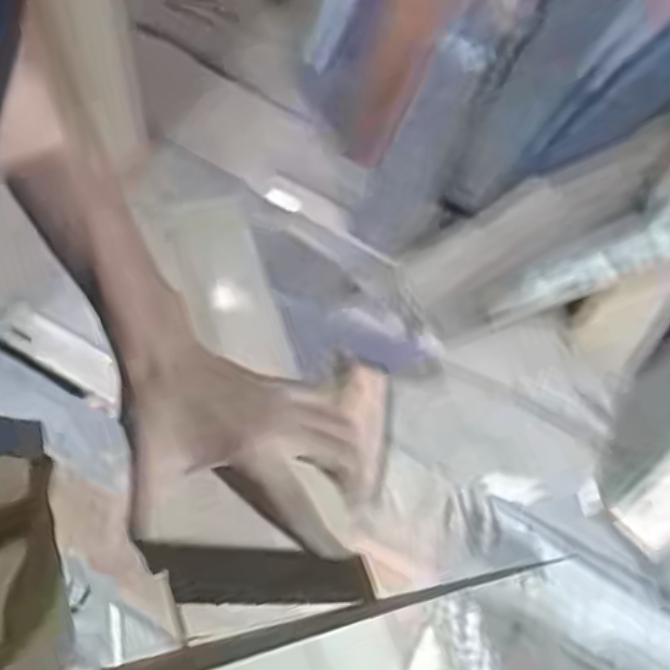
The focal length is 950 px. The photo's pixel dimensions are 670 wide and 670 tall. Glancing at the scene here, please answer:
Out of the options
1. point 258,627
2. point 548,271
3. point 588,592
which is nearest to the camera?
point 258,627

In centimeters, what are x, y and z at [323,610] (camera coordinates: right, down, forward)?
(-0.7, 14.4, 49.3)

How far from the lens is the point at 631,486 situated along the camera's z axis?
1594mm

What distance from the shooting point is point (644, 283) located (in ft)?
5.291

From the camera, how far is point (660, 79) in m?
1.593

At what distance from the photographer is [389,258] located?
5.627 ft

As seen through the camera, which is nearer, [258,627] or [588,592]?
[258,627]

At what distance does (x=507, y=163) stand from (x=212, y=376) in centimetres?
124.5

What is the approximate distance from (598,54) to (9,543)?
4.023 ft

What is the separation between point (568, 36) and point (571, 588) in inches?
32.59

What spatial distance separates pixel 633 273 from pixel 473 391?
1.035ft

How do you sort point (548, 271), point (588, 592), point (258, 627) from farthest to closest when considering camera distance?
point (548, 271) > point (588, 592) > point (258, 627)

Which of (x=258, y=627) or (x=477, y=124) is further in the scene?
(x=477, y=124)

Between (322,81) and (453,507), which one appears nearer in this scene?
(453,507)

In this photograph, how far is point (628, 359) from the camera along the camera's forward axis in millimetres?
1679

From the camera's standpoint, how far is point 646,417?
5.435 feet

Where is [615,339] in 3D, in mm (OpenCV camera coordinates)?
(458, 13, 1682)

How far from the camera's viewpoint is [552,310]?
1.757 m

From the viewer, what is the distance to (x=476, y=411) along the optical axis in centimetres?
158.8

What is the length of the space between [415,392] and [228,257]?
98.1cm

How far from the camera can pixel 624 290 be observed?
1.637m

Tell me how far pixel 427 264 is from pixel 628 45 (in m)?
0.464

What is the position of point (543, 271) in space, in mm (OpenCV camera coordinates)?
(341, -102, 1687)
